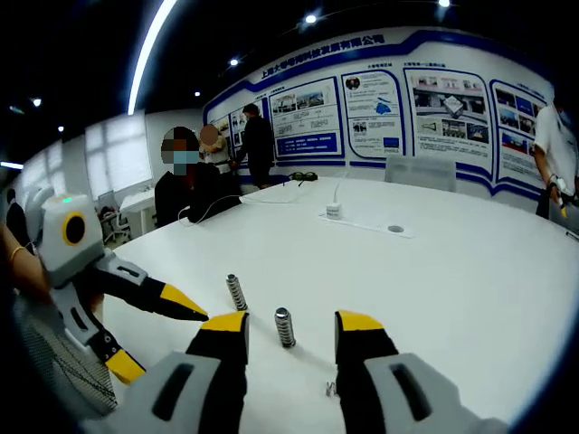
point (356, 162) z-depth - 213.4 cm.
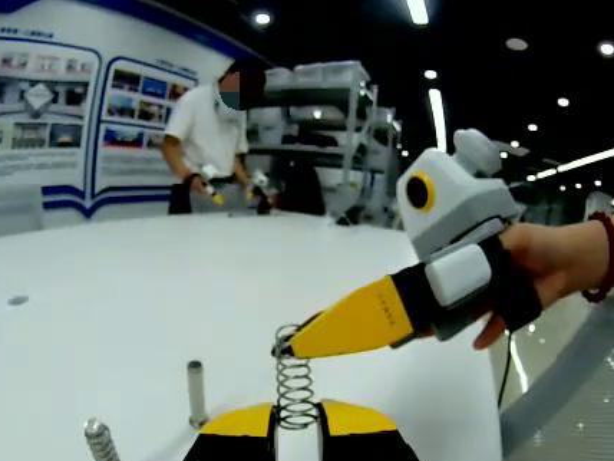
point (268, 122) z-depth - 279.3 cm.
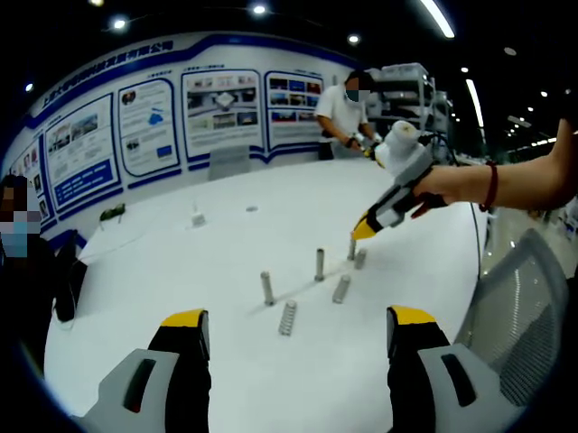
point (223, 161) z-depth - 175.9 cm.
